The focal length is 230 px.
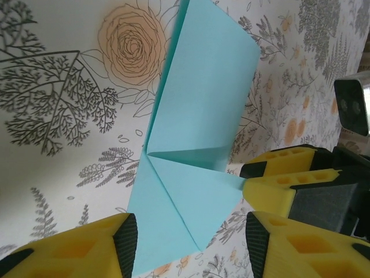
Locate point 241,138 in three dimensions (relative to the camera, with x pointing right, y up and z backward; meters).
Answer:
(0.052, 0.001, -0.217)

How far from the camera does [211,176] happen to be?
19.1cm

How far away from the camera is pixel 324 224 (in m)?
0.144

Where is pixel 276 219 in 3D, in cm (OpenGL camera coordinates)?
(3.2, -2.9, -8.1)

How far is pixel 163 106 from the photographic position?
0.140m

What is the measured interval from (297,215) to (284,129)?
0.555 ft

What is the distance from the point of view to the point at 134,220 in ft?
0.299

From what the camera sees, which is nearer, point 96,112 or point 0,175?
point 0,175

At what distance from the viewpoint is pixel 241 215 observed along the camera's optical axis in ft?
0.854

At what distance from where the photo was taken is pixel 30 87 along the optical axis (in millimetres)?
90

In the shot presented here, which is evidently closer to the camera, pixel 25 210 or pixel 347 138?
pixel 25 210

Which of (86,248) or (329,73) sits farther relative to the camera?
(329,73)

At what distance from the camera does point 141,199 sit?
0.147 m

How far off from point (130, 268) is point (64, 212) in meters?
0.049

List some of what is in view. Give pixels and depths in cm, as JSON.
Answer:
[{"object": "turquoise sheet", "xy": [202, 87], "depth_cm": 16.2}]

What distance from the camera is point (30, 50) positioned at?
0.087 meters

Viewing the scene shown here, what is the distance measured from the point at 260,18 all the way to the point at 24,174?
0.667 ft

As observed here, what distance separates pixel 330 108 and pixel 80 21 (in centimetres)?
46.9
